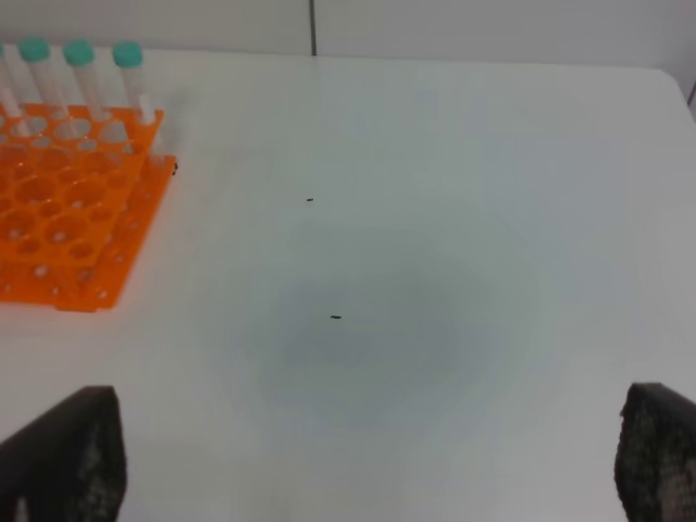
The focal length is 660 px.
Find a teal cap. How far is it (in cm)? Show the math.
Pixel: (126, 51)
Opposite edges: (113, 54), (141, 54)
Span in the image = 141 - 113 = 28 px
Real span: about 2.0 cm
Distance from the camera = focal length * real span / span in the image = 660 * 2.0 / 28 = 47.1 cm
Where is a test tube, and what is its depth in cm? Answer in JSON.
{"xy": [78, 51], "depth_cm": 49.6}
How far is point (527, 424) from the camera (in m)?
0.419
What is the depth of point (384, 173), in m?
0.574
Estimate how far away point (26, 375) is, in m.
0.440
